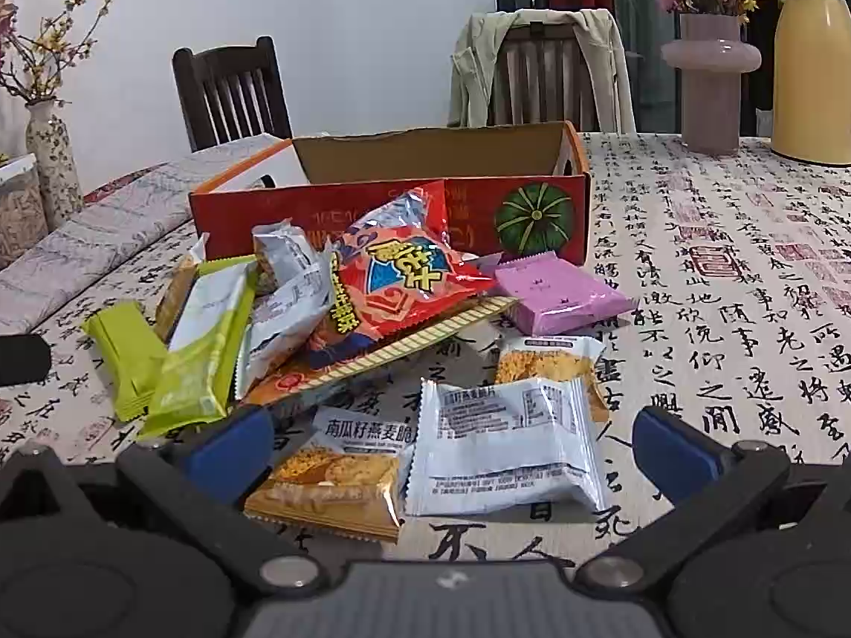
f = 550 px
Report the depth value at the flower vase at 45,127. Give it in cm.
I'd estimate 59.1 centimetres.
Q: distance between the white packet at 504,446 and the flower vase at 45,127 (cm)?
Best guess: 75.1 centimetres.
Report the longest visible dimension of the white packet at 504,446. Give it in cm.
Probably 7.3 centimetres.
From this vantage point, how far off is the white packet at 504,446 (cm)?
21.6 centimetres or so.
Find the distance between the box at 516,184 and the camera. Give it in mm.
About 383 millimetres.
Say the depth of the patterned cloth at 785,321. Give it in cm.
30.9 centimetres or so.
